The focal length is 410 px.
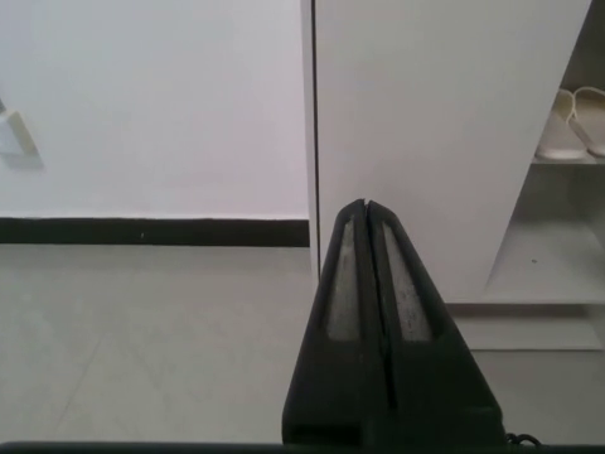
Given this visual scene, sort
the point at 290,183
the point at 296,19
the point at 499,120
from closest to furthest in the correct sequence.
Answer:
the point at 499,120 → the point at 296,19 → the point at 290,183

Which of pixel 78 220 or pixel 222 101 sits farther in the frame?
pixel 78 220

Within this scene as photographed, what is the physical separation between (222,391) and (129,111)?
1.522 ft

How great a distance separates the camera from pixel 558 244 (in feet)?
2.043

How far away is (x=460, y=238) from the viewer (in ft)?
1.599

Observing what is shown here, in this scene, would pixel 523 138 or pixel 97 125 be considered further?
pixel 97 125

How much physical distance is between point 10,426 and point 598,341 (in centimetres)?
92.1

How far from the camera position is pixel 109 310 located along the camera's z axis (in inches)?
28.76

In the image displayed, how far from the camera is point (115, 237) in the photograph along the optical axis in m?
0.815

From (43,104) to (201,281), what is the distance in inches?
15.15

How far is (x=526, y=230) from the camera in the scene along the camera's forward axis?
649mm

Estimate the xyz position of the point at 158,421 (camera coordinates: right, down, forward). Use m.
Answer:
(-0.204, 0.277, 0.587)

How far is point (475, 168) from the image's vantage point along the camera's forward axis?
423 millimetres

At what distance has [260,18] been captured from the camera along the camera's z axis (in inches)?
22.67

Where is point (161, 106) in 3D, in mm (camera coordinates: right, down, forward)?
(-223, -192, 666)

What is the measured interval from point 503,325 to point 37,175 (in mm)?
863

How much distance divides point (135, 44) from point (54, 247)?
1.503 ft

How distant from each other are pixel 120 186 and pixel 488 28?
653mm

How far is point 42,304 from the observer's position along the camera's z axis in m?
0.750

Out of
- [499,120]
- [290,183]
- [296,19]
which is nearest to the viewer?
[499,120]

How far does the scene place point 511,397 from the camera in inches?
23.30

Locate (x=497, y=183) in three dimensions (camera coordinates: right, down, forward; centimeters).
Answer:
(21.5, -4.8, 43.4)
